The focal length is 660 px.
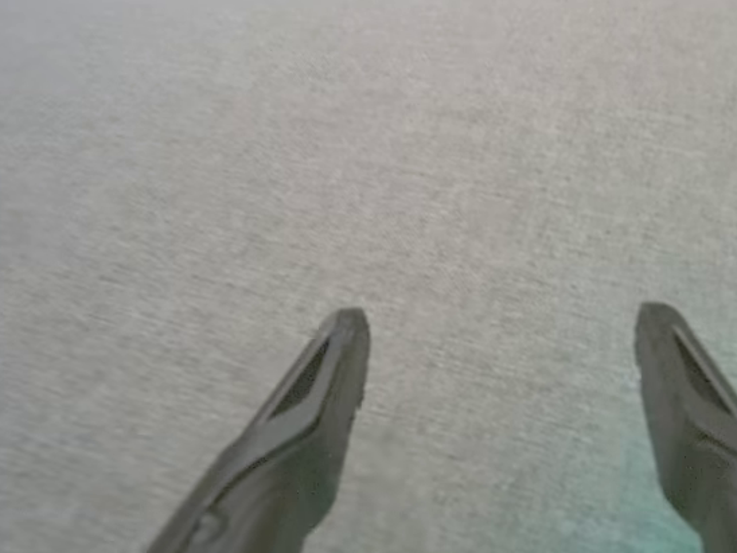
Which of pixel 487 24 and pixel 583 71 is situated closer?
pixel 583 71

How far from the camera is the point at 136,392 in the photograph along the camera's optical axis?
0.140 metres

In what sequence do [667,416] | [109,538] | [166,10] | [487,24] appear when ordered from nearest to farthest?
[667,416] → [109,538] → [487,24] → [166,10]

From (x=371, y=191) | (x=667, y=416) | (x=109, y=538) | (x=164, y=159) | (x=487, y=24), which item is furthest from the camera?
(x=487, y=24)

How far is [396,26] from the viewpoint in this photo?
0.251 meters

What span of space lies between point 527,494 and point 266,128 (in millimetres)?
134

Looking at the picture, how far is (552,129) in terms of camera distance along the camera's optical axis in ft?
0.598

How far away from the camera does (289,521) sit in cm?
8.1

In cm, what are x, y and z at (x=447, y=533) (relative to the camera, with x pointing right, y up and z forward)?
(1.3, -4.2, 10.8)

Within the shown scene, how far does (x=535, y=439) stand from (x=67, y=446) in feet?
0.286

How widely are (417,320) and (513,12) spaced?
0.538 feet

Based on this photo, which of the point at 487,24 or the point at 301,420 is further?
the point at 487,24

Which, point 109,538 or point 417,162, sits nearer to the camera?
point 109,538

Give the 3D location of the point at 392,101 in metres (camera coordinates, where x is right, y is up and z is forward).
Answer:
(0.007, 0.054, 0.205)

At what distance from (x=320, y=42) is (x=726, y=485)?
0.701ft

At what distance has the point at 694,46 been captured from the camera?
21.6cm

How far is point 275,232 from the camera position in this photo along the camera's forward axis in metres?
0.166

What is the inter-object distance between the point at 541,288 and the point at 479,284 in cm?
1.4

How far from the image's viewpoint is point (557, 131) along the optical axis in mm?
181

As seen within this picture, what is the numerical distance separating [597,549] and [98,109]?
0.646 feet

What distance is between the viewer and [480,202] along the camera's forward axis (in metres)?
0.163

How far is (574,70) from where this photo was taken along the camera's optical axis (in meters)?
0.207

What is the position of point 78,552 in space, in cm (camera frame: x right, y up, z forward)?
(-4.8, -4.6, 12.0)
